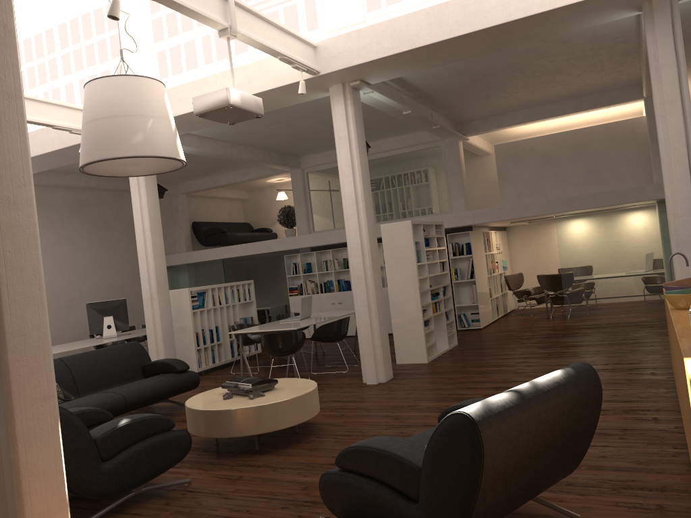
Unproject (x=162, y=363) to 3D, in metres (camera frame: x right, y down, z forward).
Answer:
(-2.96, 1.70, 9.69)

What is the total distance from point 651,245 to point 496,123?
4.69 m

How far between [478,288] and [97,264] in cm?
1063

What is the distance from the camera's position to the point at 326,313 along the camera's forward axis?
13708 mm

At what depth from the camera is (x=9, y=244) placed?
431 cm

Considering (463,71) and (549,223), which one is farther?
(549,223)

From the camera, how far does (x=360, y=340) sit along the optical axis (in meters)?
10.00

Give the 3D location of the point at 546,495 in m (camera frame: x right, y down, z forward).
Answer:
(1.60, 1.87, 4.74)

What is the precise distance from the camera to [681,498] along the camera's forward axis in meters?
4.42

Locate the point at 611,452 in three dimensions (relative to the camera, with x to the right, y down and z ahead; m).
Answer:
(2.45, 1.78, 5.52)

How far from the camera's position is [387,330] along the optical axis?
33.3 feet

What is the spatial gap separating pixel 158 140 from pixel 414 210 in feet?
31.7

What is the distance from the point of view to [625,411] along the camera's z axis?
266 inches

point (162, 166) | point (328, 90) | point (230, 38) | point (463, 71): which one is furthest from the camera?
point (463, 71)

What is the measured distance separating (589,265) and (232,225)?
1277cm

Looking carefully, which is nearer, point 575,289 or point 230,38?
point 230,38

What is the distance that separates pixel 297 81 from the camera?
9.49 metres

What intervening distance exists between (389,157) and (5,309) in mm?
13297

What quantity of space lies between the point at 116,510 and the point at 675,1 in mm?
8831

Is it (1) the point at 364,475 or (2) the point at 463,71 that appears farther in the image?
(2) the point at 463,71

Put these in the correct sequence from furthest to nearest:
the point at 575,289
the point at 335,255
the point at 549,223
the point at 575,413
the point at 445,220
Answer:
the point at 549,223, the point at 335,255, the point at 445,220, the point at 575,289, the point at 575,413

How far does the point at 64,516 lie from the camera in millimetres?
4458

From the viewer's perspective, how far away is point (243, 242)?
21.0 metres
